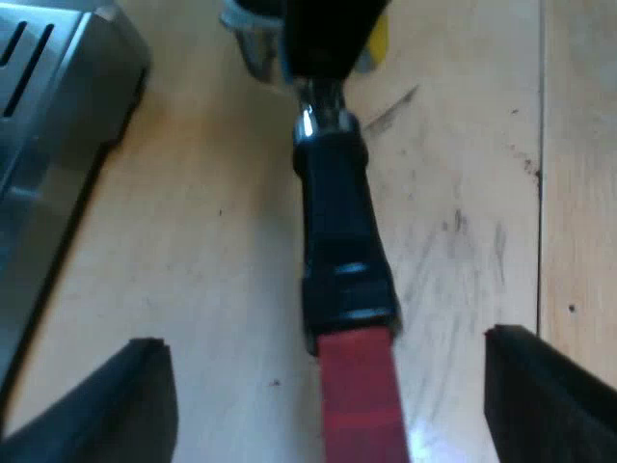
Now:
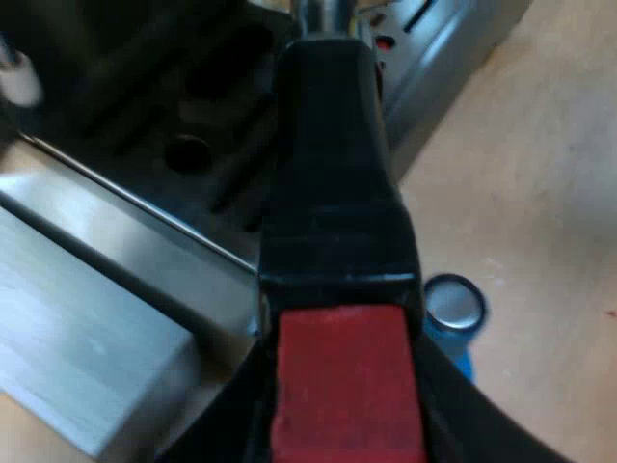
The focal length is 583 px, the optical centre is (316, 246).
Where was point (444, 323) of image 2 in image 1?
out of view
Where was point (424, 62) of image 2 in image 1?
out of view
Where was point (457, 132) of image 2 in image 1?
[100, 243]
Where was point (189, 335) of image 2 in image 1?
out of view
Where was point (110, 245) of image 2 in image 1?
out of view
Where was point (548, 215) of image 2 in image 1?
[203, 301]
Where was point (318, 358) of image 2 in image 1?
moved
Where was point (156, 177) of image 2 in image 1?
out of view
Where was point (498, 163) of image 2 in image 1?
[147, 262]
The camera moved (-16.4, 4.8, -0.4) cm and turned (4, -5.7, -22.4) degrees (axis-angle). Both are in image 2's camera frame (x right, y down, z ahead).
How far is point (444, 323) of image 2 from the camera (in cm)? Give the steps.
Match in image 1: out of view, so can't triangulate
Depth by eye ~ 19.9 cm
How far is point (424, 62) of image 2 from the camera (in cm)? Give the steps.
Match in image 1: out of view, so can't triangulate
Depth by eye ~ 28.5 cm
